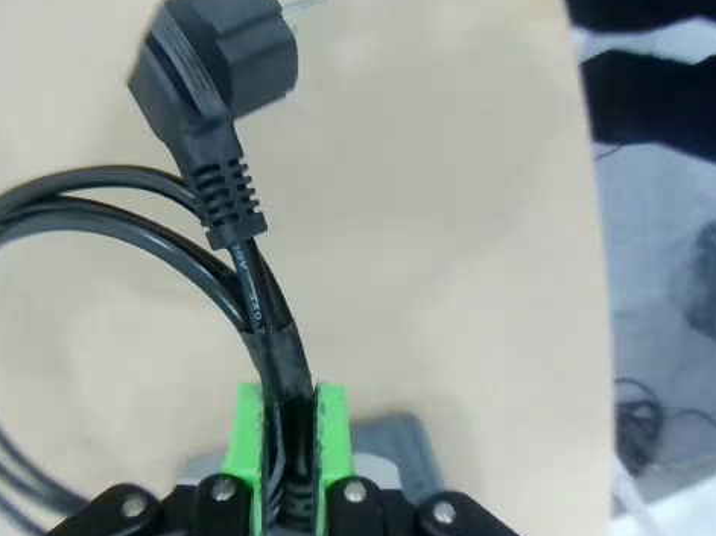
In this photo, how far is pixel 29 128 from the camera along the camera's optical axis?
11.83 inches

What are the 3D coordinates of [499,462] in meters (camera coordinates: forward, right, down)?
(0.418, 0.115, 0.156)

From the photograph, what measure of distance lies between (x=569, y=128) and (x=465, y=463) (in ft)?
0.868

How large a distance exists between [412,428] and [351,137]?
198 millimetres

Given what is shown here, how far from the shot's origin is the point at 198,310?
353 mm

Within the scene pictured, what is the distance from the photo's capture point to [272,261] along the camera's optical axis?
34.5 centimetres

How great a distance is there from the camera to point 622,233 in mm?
1285

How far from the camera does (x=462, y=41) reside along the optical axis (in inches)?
11.92

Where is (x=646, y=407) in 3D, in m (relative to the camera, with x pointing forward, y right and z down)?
(1.490, 0.883, 0.421)

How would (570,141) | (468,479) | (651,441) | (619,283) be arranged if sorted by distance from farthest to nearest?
1. (651,441)
2. (619,283)
3. (468,479)
4. (570,141)

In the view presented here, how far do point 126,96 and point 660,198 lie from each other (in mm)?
1319

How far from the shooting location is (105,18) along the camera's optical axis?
0.925 feet

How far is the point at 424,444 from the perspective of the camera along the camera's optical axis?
35.1 cm

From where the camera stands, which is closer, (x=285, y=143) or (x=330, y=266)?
(x=285, y=143)

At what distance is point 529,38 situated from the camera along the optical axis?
11.95 inches

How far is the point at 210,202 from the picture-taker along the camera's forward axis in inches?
4.93

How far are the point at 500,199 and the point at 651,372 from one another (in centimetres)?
139.3

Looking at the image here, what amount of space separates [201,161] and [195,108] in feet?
0.041

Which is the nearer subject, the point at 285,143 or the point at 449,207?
the point at 285,143

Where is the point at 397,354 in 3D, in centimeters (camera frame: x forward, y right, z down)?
(37.5, 2.7, 5.9)

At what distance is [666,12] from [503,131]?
0.595 metres

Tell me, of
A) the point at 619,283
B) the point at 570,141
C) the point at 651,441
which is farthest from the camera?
the point at 651,441
